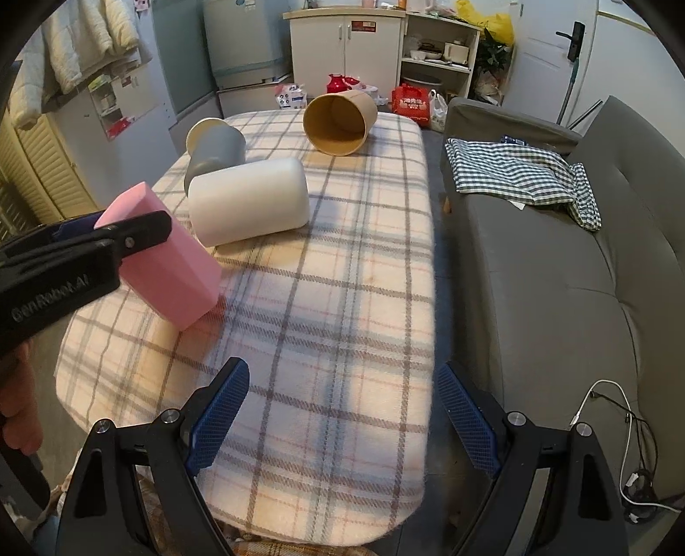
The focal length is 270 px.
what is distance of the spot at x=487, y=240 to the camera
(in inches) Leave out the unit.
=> 20.7
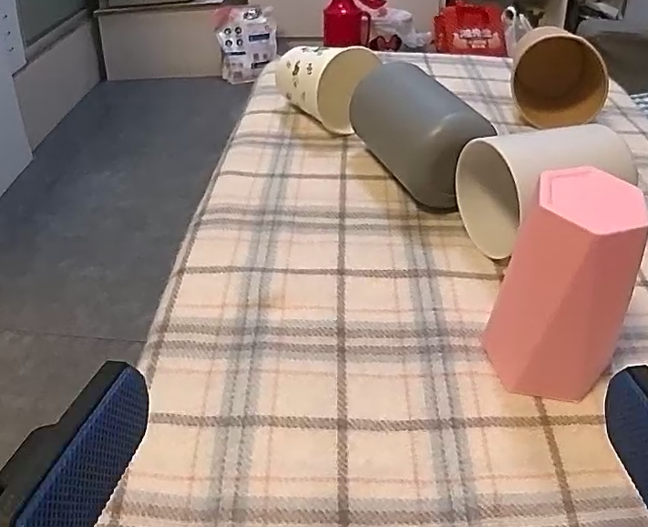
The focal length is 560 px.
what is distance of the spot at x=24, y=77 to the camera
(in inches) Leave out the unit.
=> 56.3
